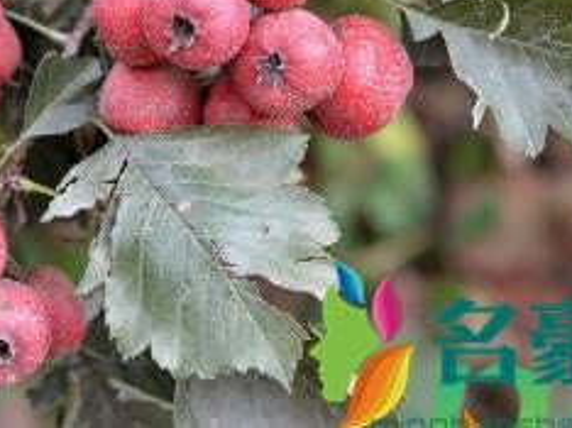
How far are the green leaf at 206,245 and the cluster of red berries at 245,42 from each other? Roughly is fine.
Approximately 39 mm
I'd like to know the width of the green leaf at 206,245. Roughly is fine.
Approximately 53 mm
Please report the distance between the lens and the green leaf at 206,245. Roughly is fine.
Approximately 403 mm
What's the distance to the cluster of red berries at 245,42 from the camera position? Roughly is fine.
Approximately 399 mm
